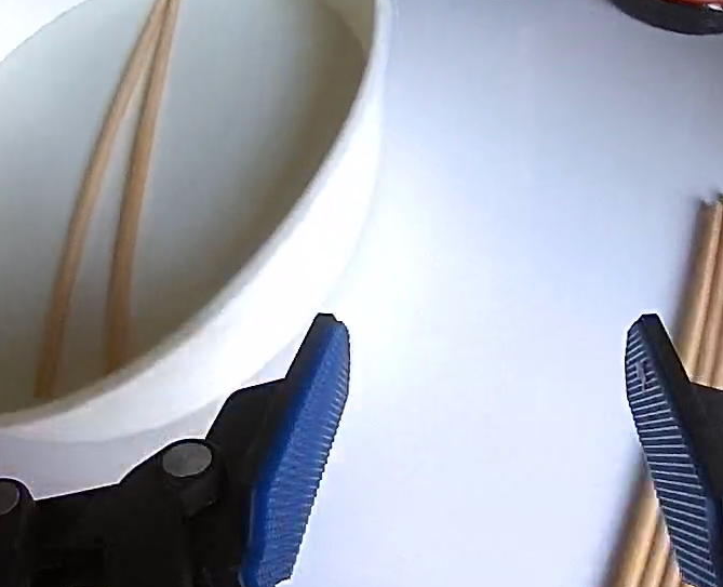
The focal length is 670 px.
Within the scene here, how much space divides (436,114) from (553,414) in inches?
5.90

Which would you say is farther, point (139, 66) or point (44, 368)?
point (139, 66)

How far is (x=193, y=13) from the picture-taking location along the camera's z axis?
1.076ft

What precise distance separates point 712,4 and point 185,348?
28.3 centimetres

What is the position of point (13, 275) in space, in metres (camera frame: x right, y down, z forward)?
(-0.160, -0.002, 0.275)

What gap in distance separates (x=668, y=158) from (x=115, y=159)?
0.253 m

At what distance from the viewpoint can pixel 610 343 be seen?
0.785 feet

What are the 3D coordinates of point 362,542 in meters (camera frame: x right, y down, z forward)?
(-0.002, 0.089, 0.228)

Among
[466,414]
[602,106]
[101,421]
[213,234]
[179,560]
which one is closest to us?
[179,560]

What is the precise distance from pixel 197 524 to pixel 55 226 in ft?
0.791

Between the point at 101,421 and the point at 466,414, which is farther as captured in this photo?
the point at 466,414

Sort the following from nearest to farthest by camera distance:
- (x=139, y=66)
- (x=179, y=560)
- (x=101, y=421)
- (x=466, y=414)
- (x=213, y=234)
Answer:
(x=179, y=560) < (x=101, y=421) < (x=466, y=414) < (x=213, y=234) < (x=139, y=66)

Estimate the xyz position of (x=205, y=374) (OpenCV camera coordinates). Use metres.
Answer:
(-0.051, 0.027, 0.214)

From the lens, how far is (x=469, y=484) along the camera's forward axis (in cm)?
22.9

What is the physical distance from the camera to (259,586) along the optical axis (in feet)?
0.248

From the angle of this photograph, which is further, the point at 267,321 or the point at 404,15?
the point at 404,15

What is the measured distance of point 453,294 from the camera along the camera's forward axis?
0.857 ft

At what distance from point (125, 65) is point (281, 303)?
186 millimetres

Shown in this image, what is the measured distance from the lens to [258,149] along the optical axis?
27.9cm

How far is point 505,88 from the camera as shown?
0.985 feet

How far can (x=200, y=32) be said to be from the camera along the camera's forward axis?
320mm

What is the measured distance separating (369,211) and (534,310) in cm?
8.3

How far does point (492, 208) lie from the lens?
27.4cm
